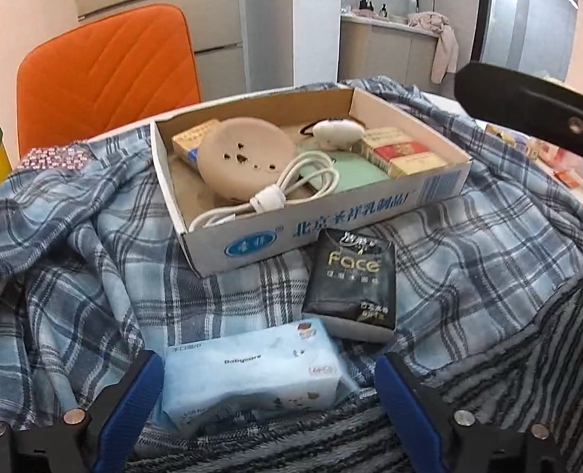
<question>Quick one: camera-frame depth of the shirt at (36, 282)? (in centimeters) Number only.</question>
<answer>14.3</answer>
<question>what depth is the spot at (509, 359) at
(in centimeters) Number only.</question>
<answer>13.3</answer>
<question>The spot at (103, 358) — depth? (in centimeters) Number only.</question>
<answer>13.8</answer>
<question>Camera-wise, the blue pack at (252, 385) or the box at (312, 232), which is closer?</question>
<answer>blue pack</answer>
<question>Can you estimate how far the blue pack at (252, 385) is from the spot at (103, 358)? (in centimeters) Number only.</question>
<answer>10.2</answer>
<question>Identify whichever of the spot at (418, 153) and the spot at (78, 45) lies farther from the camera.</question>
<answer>spot at (78, 45)</answer>
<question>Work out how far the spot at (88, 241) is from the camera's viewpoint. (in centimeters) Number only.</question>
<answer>16.8</answer>
